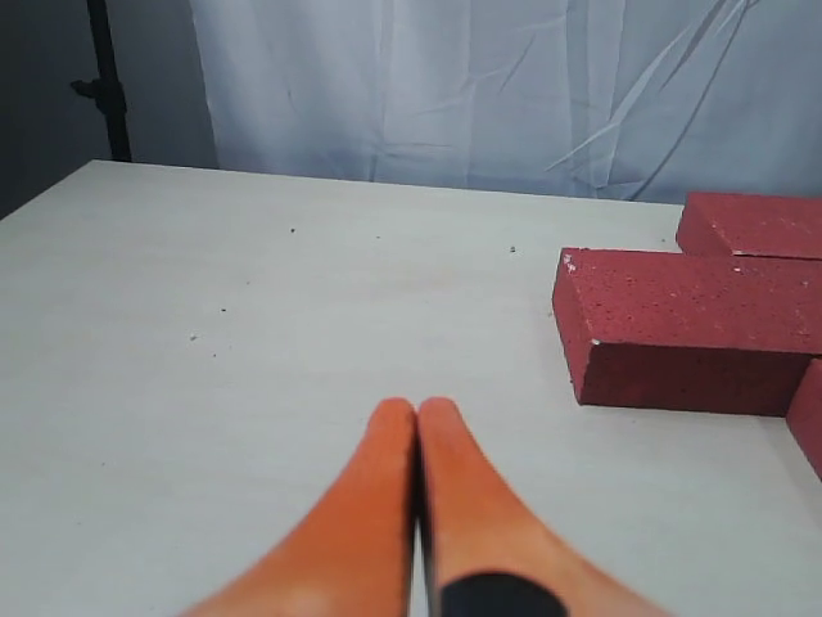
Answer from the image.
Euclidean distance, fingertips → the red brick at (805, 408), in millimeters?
348 mm
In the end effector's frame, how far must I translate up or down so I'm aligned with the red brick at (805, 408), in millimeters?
down: 130 mm
